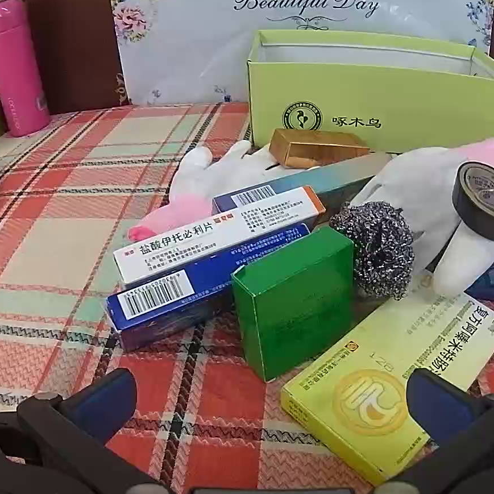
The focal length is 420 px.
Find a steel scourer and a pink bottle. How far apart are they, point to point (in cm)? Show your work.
Steel scourer: pixel (373, 248), depth: about 20.8 cm
Pink bottle: pixel (12, 66), depth: about 42.8 cm
Gap across the image: about 46.1 cm
Depth gap = 42.8 - 20.8 = 22.0 cm
Distance = sqrt(gap across the image^2 + depth gap^2) = sqrt(46.1^2 + 22.0^2) = 51.1 cm
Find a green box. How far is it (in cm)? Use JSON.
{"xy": [291, 302], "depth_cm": 19.4}
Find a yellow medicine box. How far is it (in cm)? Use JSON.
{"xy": [390, 385], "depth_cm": 18.6}
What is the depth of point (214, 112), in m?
0.473
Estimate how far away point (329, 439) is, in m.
0.175
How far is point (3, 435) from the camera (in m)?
0.081
